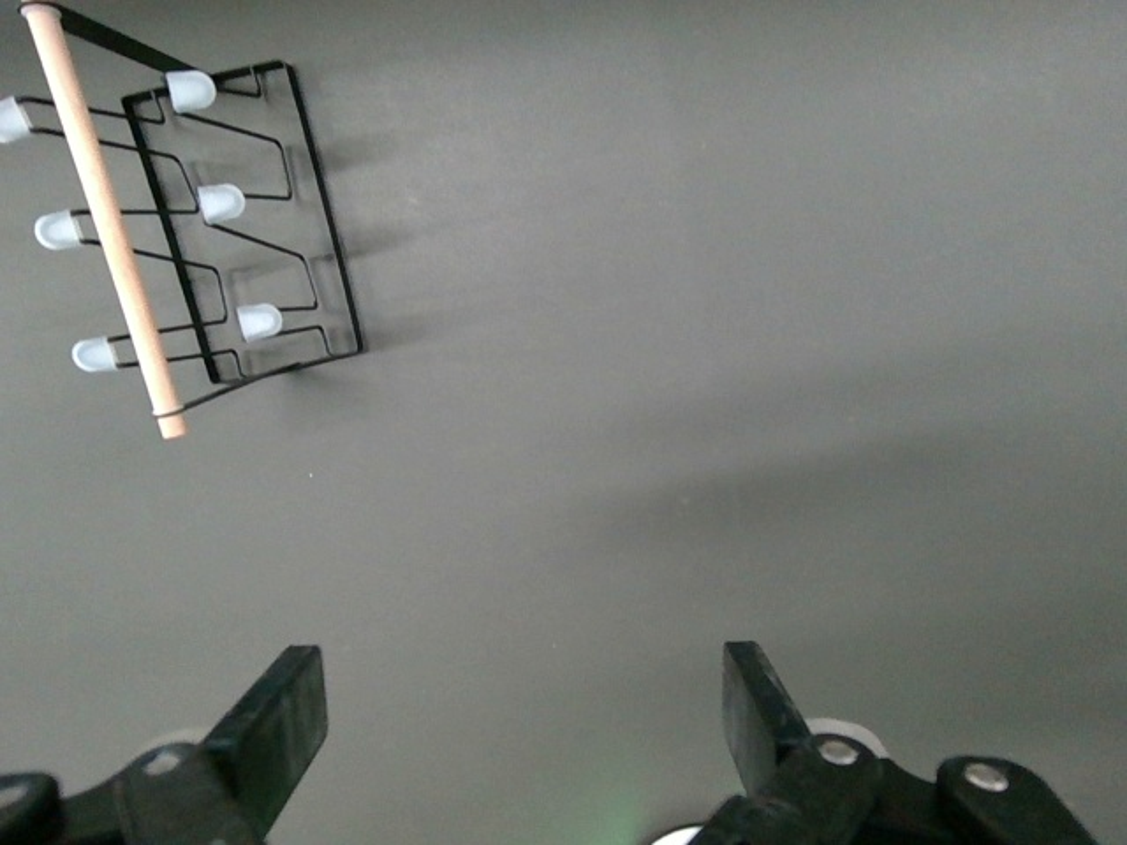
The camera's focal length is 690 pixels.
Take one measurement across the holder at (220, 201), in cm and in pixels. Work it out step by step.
True span ≈ 26.0 cm
Edges: (125, 36), (241, 387)
Span in pixels = √((241 - 125)² + (387 - 36)²) = 370 px
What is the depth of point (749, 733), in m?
0.130
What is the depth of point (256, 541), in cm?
61.7
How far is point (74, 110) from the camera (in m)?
0.370
